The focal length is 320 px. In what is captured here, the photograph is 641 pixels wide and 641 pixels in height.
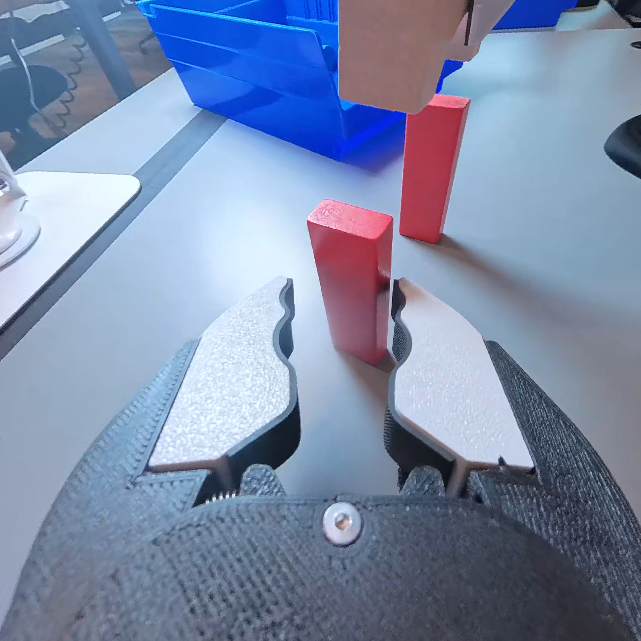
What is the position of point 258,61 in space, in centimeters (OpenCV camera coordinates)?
(-5.4, -23.0, 27.7)

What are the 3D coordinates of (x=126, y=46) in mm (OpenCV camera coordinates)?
(-2054, -2926, 3427)

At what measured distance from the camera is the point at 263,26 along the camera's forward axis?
24.3cm

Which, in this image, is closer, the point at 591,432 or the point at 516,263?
the point at 591,432

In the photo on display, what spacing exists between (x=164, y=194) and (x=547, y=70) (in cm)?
47.4

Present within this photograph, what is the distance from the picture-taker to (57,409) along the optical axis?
0.629 feet

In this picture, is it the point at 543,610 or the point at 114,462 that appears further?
the point at 114,462

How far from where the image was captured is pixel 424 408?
0.238 ft

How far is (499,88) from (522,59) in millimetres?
103

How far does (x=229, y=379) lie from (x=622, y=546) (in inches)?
3.16

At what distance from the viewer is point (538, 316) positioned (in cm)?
18.0

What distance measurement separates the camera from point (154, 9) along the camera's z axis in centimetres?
32.9

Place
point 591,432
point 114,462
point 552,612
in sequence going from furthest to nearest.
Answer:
point 591,432
point 114,462
point 552,612

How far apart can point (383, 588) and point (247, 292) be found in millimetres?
195

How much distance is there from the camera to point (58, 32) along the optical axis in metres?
1.476

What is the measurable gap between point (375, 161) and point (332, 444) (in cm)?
25.7

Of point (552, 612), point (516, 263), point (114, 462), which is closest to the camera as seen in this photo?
point (552, 612)

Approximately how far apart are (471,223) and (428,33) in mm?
170

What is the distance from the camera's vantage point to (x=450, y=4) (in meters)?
0.087

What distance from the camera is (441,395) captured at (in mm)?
75

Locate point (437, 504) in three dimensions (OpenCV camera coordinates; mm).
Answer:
(19, 30, 53)

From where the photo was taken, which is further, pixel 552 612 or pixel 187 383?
pixel 187 383

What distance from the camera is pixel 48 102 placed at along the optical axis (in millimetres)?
1592
